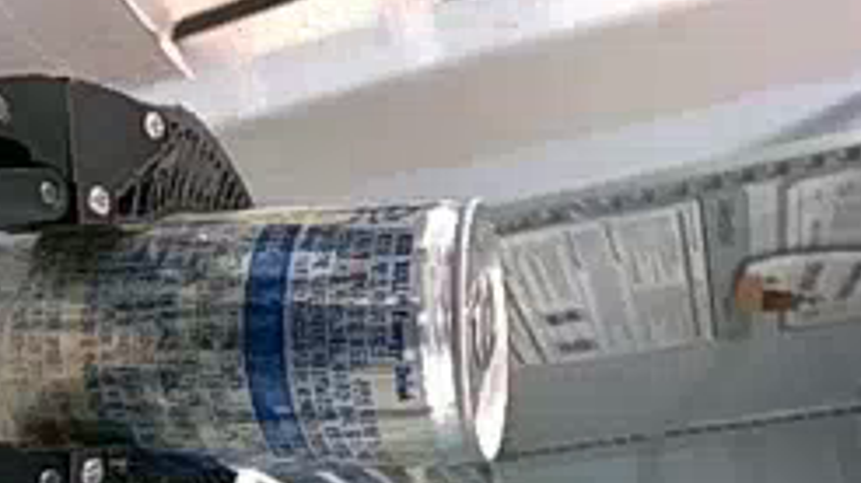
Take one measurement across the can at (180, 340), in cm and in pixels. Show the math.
Physical span ~ 4.5 cm
Edge pixels: (180, 218), (180, 449)
Apparent span = 449 - 218 = 231 px
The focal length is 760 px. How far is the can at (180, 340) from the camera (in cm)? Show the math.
Distance = focal length * physical span / apparent span = 760 * 4.5 / 231 = 14.8 cm
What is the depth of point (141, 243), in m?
0.146
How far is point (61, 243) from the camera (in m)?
0.149
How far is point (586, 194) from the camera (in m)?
0.332
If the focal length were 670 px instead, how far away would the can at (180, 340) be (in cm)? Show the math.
Distance = focal length * physical span / apparent span = 670 * 4.5 / 231 = 13.1 cm
